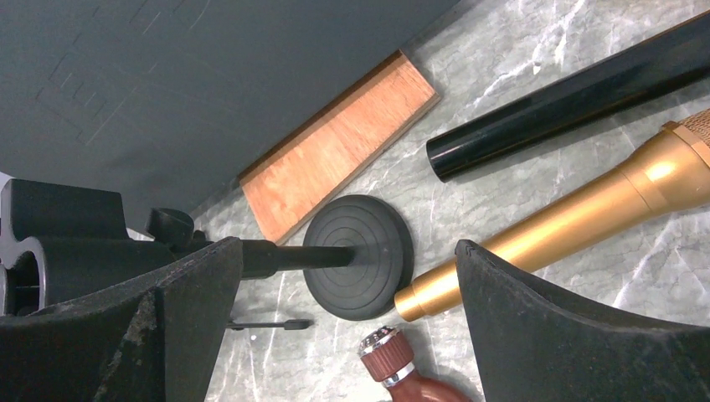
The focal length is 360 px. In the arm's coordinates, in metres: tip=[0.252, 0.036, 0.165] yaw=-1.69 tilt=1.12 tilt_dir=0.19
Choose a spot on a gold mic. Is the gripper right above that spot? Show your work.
Gold mic: at (578, 209)
Going straight down, the gripper lands at: (463, 251)
Error right in the image ≈ 0.080 m
Error up in the image ≈ 0.023 m
Image right, in the arm's axes = (cos(yaw), sin(yaw)) = (cos(-1.69), sin(-1.69)) = (-0.119, -0.993)
Image up, in the arm's axes = (-sin(yaw), cos(yaw)) = (0.993, -0.119)
Move = error right × image right + error up × image up = 0.080 × (-0.119, -0.993) + 0.023 × (0.993, -0.119) = (0.013, -0.082) m
Goal = tip + move = (0.252, 0.036) + (0.013, -0.082) = (0.265, -0.046) m
Distance to move = √(0.013² + (-0.082)²) = 0.083 m
Lined up (within 0.02 m)? 0.083 ≥ 0.02, so no
